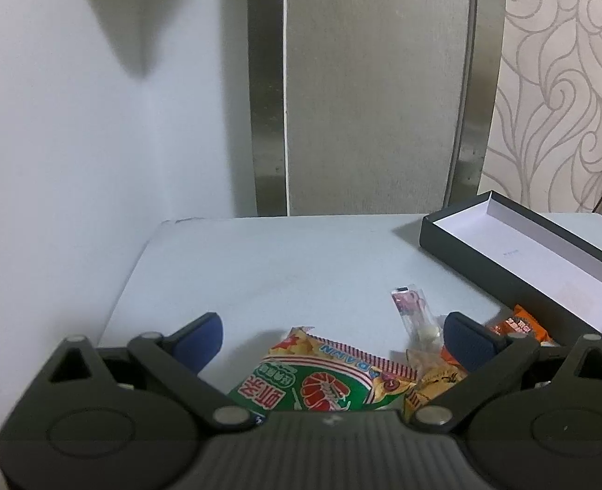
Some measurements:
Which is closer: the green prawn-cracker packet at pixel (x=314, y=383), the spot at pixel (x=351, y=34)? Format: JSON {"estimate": "green prawn-cracker packet at pixel (x=314, y=383)"}
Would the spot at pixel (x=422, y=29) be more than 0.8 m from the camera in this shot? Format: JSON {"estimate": false}
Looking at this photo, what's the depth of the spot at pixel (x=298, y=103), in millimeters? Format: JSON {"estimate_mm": 492}
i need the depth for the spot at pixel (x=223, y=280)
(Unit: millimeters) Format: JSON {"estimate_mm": 390}
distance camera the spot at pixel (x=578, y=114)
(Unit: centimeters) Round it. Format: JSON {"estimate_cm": 51}
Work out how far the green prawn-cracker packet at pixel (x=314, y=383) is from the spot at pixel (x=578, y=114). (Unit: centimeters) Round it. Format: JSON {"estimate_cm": 73}
